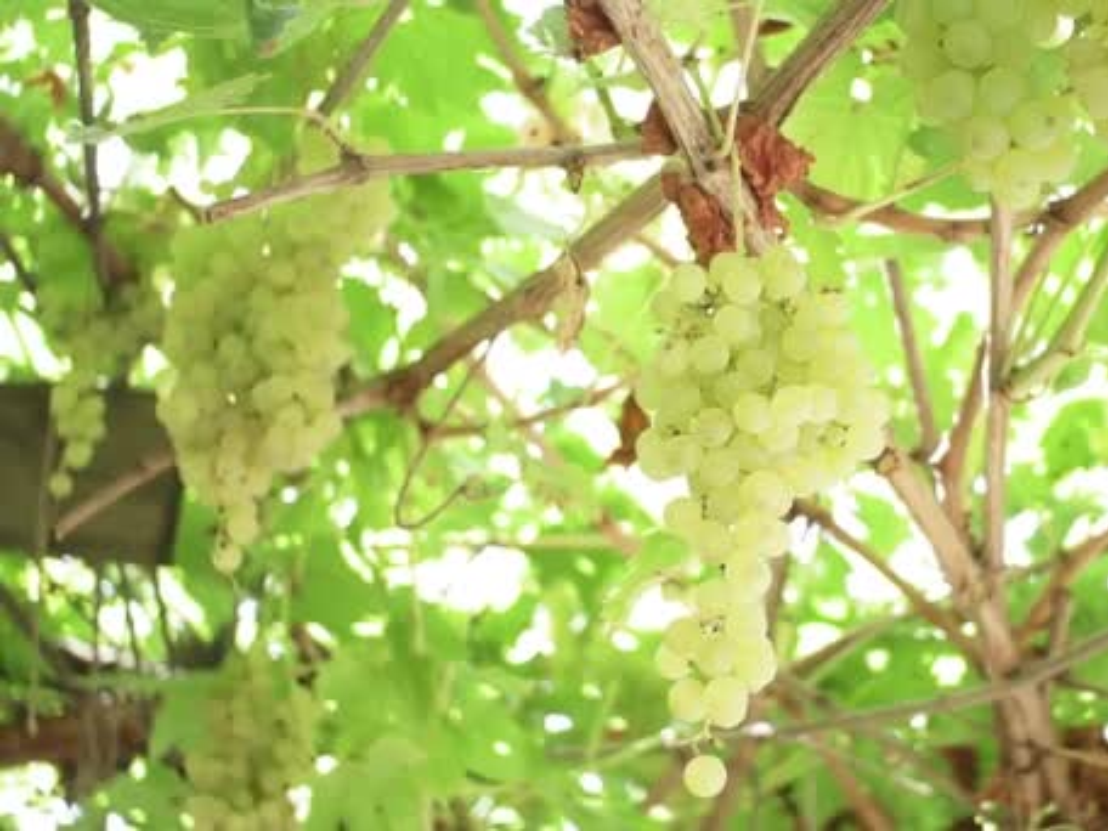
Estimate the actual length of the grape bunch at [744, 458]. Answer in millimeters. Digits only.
222

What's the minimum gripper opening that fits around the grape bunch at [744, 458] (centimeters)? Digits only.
9.5

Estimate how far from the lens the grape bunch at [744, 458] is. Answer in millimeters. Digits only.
1204

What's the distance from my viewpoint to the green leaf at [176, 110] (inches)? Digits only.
50.8

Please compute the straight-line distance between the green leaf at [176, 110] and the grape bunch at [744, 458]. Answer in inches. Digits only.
11.8

